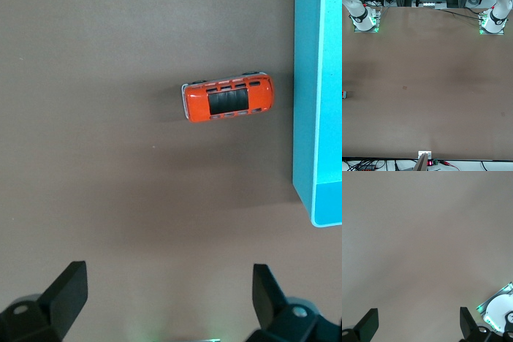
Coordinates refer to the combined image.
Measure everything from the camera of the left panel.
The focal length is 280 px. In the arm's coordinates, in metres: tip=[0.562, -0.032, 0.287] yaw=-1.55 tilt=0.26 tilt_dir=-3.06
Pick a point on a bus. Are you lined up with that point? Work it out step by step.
Bus: at (228, 99)
Going straight down, the gripper lands at: (178, 136)
Gap right in the picture ≈ 0.064 m
Gap up in the picture ≈ 0.064 m
Picture right, in the arm's axes = (cos(yaw), sin(yaw)) = (cos(-1.55), sin(-1.55)) = (0.021, -1.000)
Picture up, in the arm's axes = (-sin(yaw), cos(yaw)) = (1.000, 0.021)
Move = gap right × picture right + gap up × picture up = 0.064 × (0.021, -1.000) + 0.064 × (1.000, 0.021) = (0.065, -0.063) m
New position = tip + move = (0.562, -0.032) + (0.065, -0.063) = (0.627, -0.095) m
Length of the move = √(0.065² + (-0.063)²) = 0.091 m
Lined up (within 0.02 m)? 0.091 ≥ 0.02, so no
